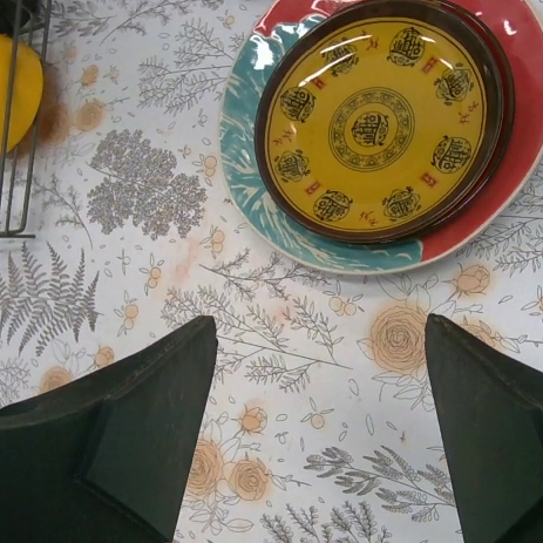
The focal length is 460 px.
Query: left or right of the gripper, the plate located at (309, 2)?
Result: Left
Query: how far ahead along the gripper direction is the plate located at (309, 2)
Result: 25.9 centimeters
